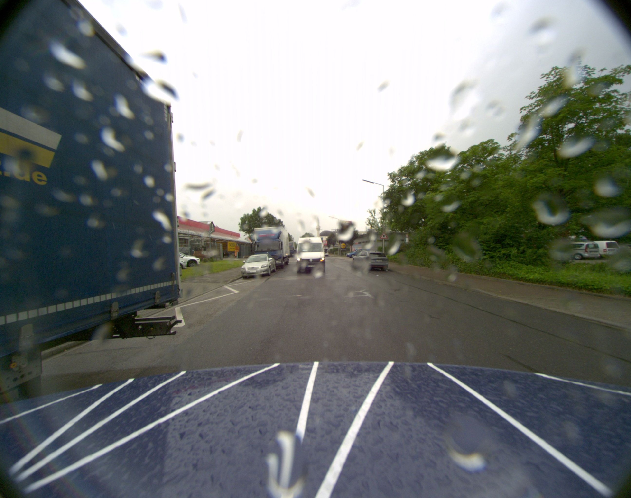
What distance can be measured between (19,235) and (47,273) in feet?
0.98

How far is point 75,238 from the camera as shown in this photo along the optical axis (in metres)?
1.82

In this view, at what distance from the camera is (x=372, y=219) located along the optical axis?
42930 millimetres

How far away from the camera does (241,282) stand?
507 inches

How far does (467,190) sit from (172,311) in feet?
51.7

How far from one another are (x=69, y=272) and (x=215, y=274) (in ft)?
49.0

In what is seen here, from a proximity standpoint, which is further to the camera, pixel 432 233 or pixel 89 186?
pixel 432 233

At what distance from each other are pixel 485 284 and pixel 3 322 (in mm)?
12912

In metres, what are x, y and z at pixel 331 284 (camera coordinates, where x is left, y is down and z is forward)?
(-0.70, 1.56, 10.50)

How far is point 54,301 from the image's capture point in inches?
64.7

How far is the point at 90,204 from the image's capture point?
196 centimetres

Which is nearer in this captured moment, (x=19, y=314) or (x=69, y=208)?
(x=19, y=314)

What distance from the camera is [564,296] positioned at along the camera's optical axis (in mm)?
7247

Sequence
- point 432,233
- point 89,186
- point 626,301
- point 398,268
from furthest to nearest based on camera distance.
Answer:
1. point 398,268
2. point 432,233
3. point 626,301
4. point 89,186

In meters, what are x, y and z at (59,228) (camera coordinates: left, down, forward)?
(1.97, -0.18, 1.70)

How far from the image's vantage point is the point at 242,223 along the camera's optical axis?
49.7 metres

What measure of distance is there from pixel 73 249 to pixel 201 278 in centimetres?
1270

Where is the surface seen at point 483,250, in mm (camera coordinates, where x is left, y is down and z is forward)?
(-8353, -39, 11111)

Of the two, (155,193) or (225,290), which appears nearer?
(155,193)

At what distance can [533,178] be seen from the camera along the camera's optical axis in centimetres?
873

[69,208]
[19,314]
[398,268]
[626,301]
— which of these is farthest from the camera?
[398,268]

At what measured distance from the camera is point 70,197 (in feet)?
5.92

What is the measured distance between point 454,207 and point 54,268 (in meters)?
16.2
